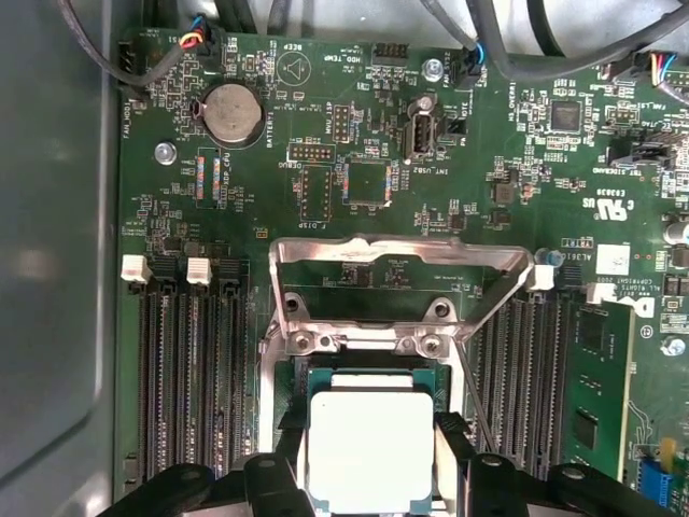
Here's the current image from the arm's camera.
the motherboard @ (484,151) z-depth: 161 mm
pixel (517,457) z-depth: 164 mm
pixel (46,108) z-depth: 116 mm
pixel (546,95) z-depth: 162 mm
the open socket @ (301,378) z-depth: 156 mm
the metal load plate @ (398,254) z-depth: 165 mm
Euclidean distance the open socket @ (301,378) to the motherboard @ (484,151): 109 mm
